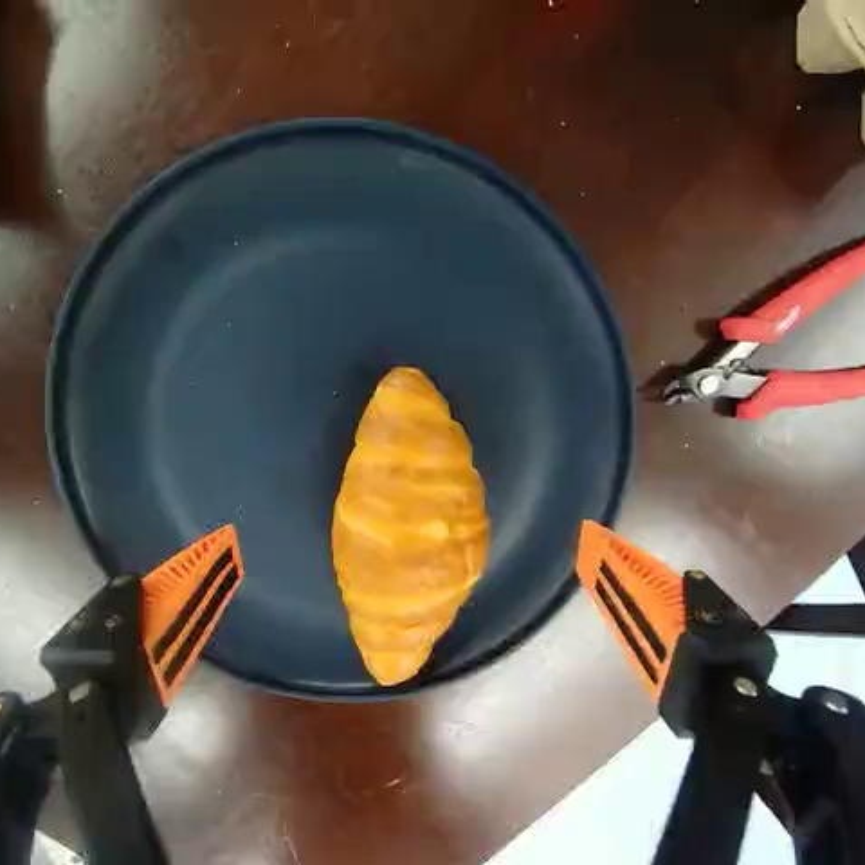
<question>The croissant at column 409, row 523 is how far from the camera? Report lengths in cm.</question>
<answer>I'd estimate 16.6 cm.</answer>
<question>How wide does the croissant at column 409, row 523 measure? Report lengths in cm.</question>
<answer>It measures about 6.5 cm.</answer>
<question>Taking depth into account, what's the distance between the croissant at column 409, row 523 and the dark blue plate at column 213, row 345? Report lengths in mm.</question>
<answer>My estimate is 123 mm.</answer>
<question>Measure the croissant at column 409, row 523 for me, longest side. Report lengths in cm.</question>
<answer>Best guess, 13.9 cm.</answer>
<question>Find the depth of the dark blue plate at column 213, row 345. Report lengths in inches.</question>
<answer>About 7.8 in.</answer>
